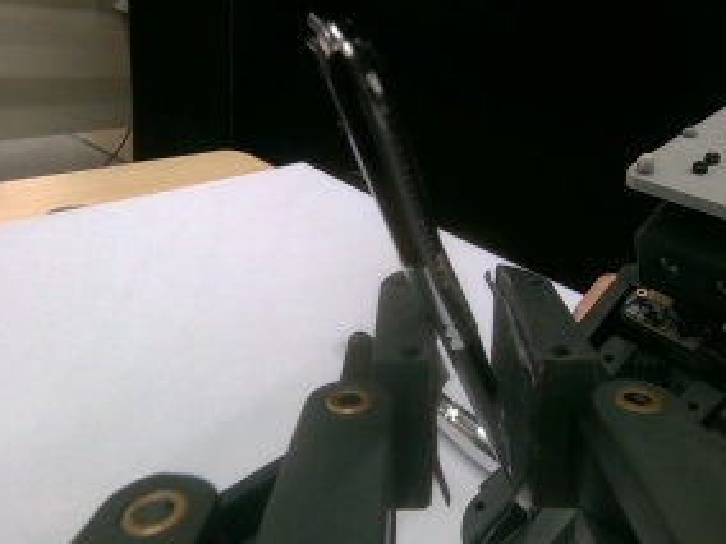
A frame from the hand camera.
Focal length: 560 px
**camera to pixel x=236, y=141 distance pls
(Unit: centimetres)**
147.6 centimetres

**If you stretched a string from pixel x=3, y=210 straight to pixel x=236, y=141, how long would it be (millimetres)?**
1070 millimetres

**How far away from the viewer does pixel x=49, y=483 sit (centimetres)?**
23.7 centimetres

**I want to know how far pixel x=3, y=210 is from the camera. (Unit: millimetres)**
448 millimetres

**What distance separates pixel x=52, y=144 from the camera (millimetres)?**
1623 millimetres

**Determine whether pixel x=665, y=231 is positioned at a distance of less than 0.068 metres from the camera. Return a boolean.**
False

